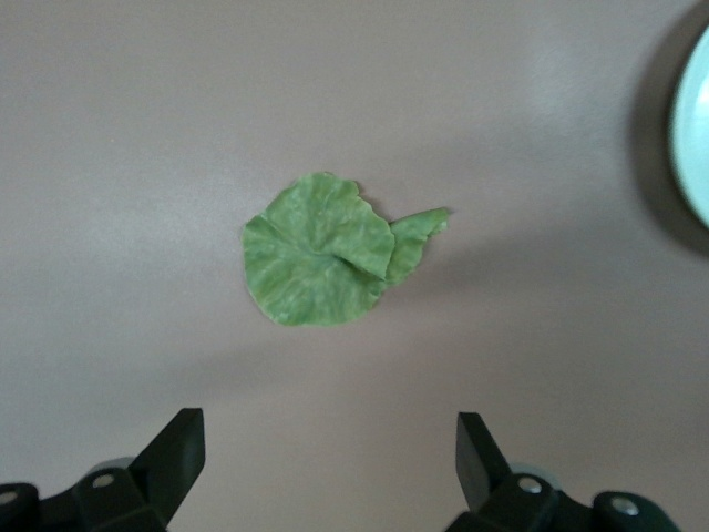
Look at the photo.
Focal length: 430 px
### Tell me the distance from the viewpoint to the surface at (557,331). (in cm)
32.6

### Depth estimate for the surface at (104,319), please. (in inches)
12.9

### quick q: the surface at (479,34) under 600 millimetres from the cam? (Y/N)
Y

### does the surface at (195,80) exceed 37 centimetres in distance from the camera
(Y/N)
N

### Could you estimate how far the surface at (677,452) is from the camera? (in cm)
34.3

